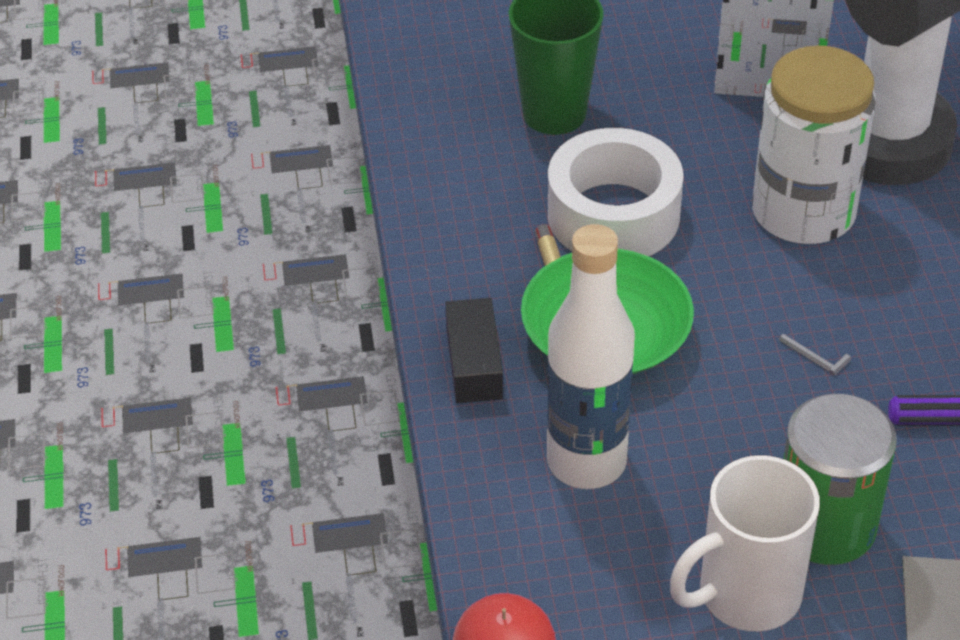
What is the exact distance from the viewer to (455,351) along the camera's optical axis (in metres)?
1.525

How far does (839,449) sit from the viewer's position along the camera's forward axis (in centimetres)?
135.6

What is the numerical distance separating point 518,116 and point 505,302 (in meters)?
0.224

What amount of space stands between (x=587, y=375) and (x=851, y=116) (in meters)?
0.332

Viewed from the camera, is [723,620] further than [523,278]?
No

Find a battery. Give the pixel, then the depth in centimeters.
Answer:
(546,244), 162.7 centimeters

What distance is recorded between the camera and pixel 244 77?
9.177 feet

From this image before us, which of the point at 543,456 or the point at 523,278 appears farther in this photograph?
the point at 523,278

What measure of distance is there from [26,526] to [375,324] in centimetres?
49.4

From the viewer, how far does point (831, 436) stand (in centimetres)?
136.4

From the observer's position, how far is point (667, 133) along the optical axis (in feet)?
5.696

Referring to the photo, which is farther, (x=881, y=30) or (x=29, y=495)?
(x=29, y=495)

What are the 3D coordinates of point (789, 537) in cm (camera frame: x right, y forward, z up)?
(20.4, 131.4, -14.3)

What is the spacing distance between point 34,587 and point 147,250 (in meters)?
0.528

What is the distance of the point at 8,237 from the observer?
101.97 inches

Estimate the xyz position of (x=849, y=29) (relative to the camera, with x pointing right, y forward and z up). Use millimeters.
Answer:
(339, 1827, 266)

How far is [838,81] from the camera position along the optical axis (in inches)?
61.22

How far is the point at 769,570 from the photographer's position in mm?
1335
